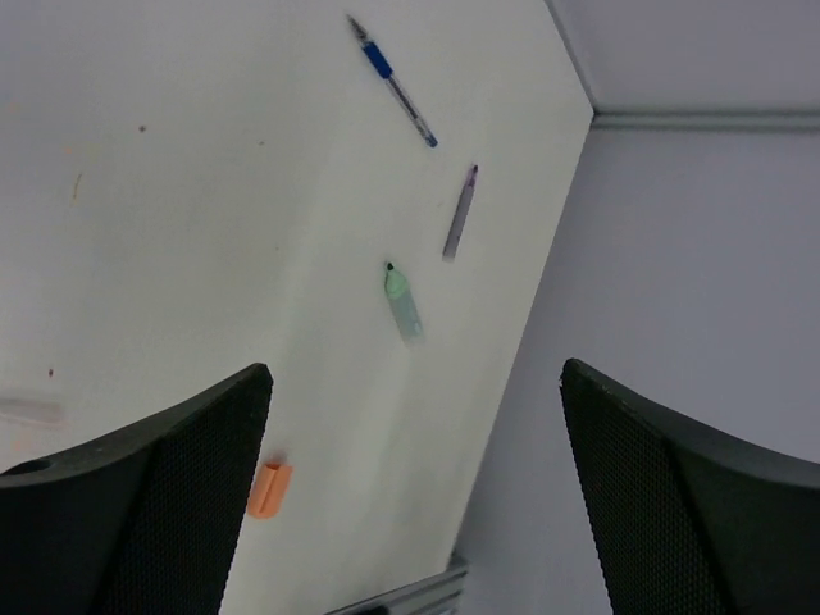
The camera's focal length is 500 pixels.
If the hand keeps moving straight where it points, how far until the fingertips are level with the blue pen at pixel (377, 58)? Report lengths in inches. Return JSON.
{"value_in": 12.0}
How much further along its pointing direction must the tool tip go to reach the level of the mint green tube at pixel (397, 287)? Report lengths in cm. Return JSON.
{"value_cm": 22.3}
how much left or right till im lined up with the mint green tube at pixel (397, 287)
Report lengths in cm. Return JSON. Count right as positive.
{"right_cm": -1.5}
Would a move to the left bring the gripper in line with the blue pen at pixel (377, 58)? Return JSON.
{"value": true}
